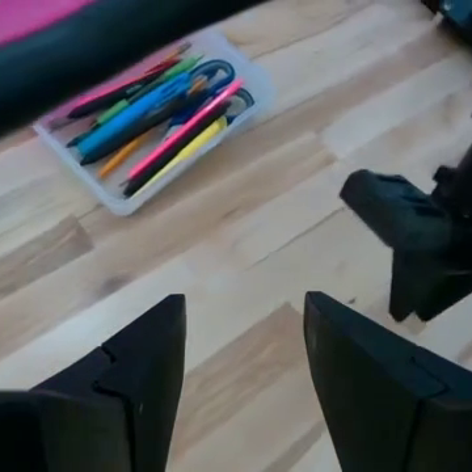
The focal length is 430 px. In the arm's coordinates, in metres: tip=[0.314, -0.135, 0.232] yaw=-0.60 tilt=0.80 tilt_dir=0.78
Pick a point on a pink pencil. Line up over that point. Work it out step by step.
Pink pencil: pixel (236, 84)
Where the gripper would land: (165, 395)
Offset right in the image ≈ 0.058 m
Offset up in the image ≈ 0.298 m
Image right, in the arm's axes = (cos(yaw), sin(yaw)) = (cos(-0.60), sin(-0.60)) = (0.825, -0.565)
Image up, in the arm's axes = (-sin(yaw), cos(yaw)) = (0.565, 0.825)
Move = offset right · image right + offset up · image up = 0.058 · (0.825, -0.565) + 0.298 · (0.565, 0.825) = (0.216, 0.213) m
New position = tip + move = (0.314, -0.135) + (0.216, 0.213) = (0.530, 0.078) m
Distance to move = √(0.216² + 0.213²) = 0.303 m
Already lined up (within 0.02 m)? 0.303 ≥ 0.02, so no
